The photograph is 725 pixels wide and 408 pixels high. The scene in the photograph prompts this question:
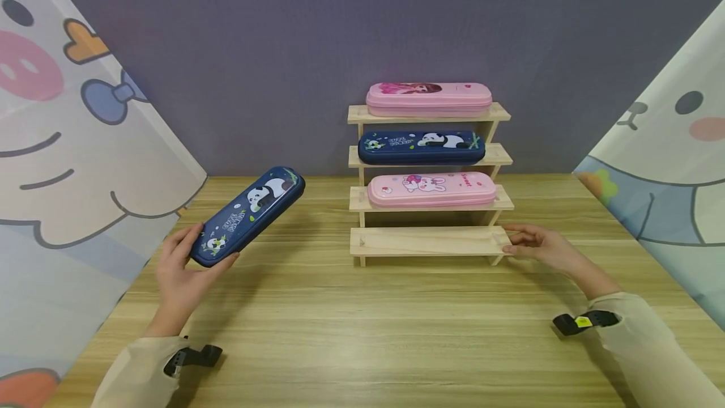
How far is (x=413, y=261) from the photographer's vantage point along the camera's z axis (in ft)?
1.649

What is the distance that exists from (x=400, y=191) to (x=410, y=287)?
19.5 centimetres

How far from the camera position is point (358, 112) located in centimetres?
48.9

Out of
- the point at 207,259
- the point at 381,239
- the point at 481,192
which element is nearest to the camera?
the point at 207,259

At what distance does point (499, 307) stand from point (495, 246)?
114 millimetres

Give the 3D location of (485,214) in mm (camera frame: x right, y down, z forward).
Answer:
(244, 24, 517)

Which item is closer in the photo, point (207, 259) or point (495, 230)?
point (207, 259)

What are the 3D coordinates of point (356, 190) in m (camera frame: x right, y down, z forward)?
(-0.016, -0.030, 0.498)

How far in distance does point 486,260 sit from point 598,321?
180 mm

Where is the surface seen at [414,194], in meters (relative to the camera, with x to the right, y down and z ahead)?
(0.085, -0.017, 0.433)

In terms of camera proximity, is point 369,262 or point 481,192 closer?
point 481,192

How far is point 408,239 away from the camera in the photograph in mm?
480

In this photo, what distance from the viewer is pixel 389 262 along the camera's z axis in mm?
503

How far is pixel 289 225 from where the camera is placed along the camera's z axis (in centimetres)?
57.6

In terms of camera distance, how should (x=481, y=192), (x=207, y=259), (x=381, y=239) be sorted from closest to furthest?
(x=207, y=259) → (x=481, y=192) → (x=381, y=239)

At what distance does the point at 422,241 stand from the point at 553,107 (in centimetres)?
41.3

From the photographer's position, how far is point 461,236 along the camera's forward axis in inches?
18.89

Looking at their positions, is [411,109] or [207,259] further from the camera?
[411,109]

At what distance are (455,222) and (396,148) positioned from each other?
22.6 centimetres

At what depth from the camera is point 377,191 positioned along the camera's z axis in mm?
439

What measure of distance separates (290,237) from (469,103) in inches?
17.78

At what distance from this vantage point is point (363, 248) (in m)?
0.468

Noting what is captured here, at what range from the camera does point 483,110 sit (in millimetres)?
454
